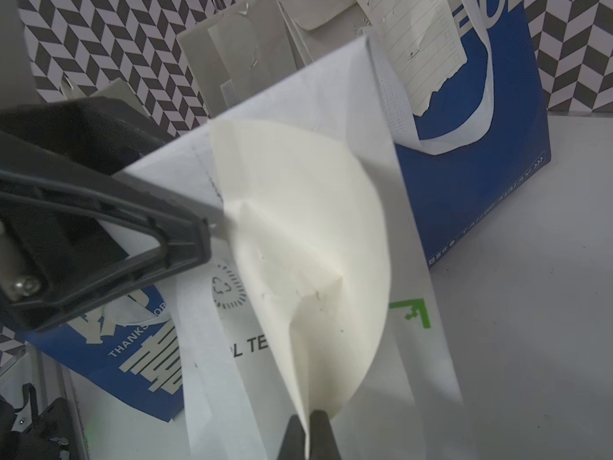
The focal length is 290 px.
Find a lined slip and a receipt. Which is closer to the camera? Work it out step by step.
Lined slip: pixel (420, 54), depth ≈ 24.9 cm
Receipt: pixel (302, 260), depth ≈ 8.9 cm
Comparison: 8.9 < 24.9
Answer: receipt
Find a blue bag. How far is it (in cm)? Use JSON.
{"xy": [483, 176], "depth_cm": 29.3}
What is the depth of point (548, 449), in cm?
20.7
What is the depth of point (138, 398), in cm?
29.3
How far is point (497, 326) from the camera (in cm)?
26.7
